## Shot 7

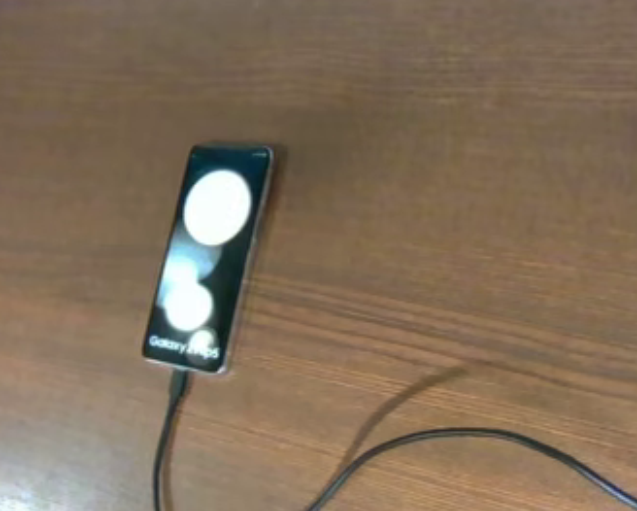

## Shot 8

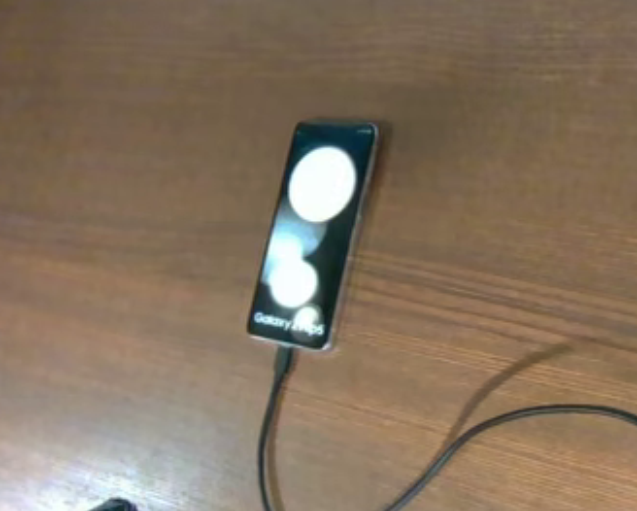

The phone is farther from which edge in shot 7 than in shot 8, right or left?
Right
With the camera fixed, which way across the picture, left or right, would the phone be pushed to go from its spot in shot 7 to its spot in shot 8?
Right
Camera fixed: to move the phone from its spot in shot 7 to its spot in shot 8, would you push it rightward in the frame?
Yes
